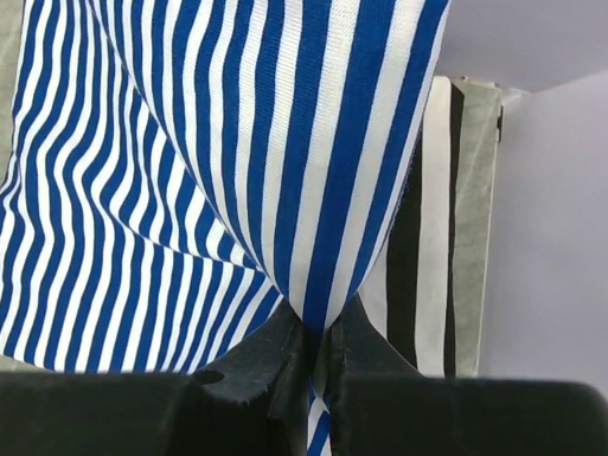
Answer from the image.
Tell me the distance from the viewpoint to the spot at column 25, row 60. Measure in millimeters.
197 millimeters.
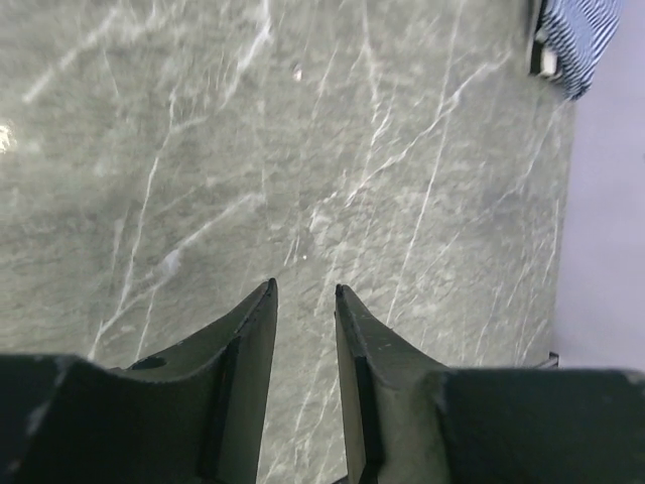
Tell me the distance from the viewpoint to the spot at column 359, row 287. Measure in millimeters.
414 millimeters.
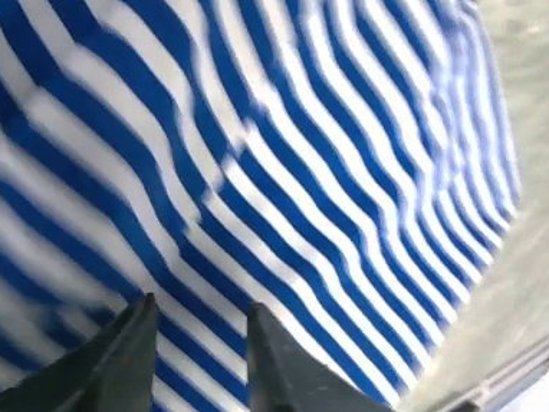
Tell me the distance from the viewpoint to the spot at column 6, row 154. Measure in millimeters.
97 millimeters.
